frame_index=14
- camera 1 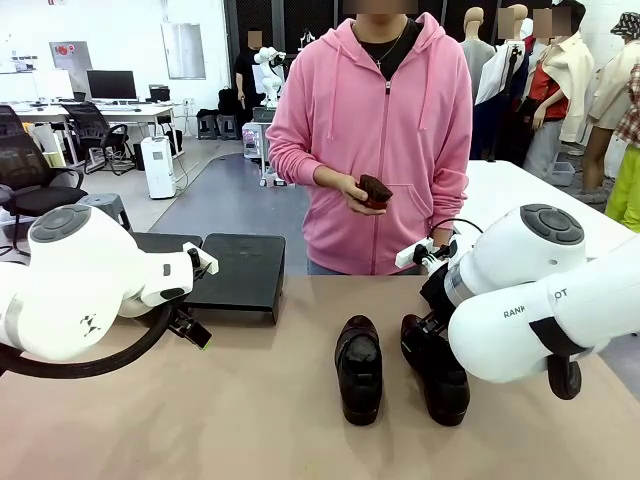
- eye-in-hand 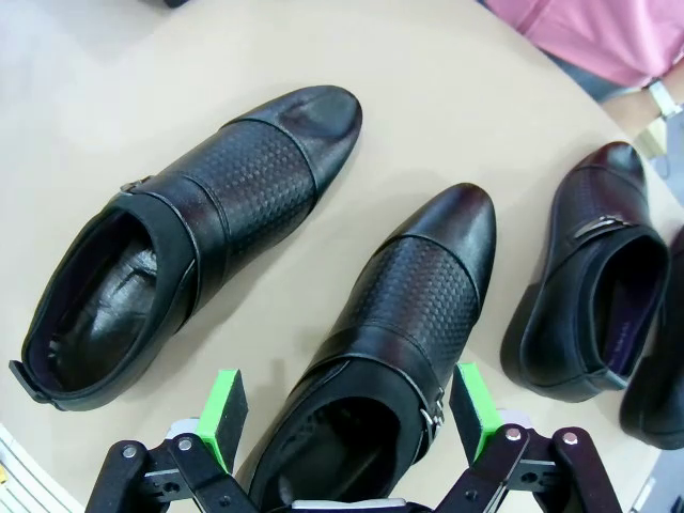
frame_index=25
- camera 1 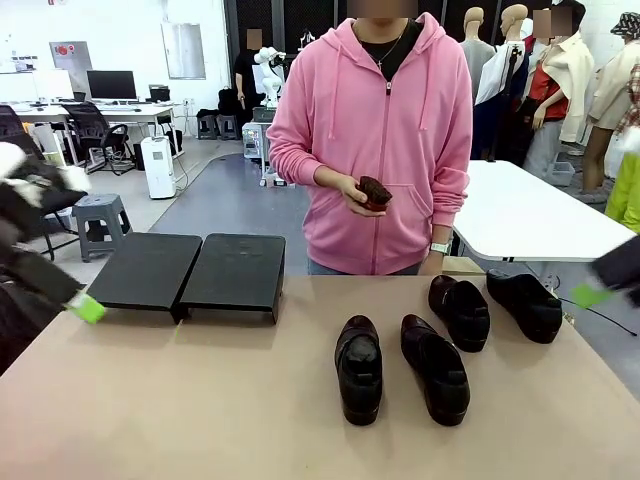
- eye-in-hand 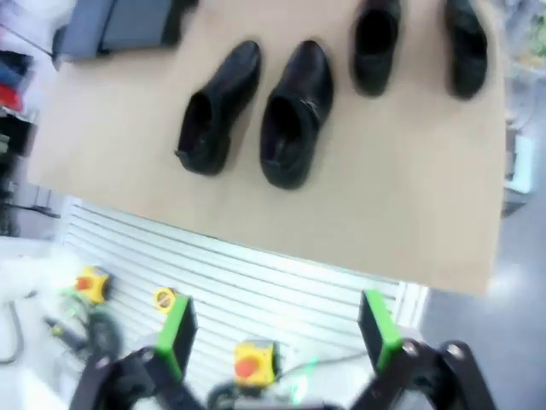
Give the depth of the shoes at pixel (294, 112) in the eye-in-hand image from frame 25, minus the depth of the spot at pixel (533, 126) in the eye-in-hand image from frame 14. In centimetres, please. 12.4 cm.
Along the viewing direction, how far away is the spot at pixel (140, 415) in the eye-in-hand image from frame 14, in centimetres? 22.9 cm.
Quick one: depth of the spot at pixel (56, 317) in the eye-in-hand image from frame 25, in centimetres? 73.3 cm.
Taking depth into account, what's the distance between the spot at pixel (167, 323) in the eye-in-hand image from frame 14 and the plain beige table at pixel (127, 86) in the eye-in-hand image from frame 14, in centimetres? 21.7 cm.
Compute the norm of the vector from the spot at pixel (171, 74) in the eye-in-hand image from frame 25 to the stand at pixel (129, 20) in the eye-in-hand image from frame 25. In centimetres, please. 19.4 cm.
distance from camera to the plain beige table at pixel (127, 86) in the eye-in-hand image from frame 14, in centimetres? 26.2 cm.
